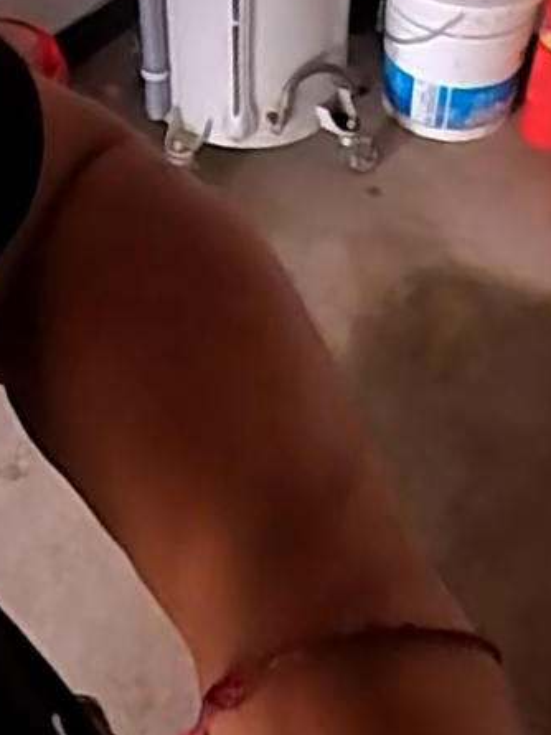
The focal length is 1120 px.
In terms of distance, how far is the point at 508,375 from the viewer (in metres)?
1.858

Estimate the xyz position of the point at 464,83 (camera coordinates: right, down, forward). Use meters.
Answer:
(0.343, -0.516, 1.989)

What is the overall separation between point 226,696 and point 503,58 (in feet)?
6.136

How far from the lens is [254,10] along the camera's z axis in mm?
1676

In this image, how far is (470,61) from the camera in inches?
75.96

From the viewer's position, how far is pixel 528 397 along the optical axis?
1.837m

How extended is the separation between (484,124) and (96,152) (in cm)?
182.3

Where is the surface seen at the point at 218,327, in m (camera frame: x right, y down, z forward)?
(-0.015, -0.011, 0.296)

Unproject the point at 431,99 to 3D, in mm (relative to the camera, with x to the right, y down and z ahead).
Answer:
(288, -493, 2024)

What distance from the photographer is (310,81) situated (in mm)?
1842

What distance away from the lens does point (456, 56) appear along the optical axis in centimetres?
192.2

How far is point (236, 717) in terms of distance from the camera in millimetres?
206

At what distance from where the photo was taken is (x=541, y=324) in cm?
188.0

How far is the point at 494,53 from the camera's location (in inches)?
75.49
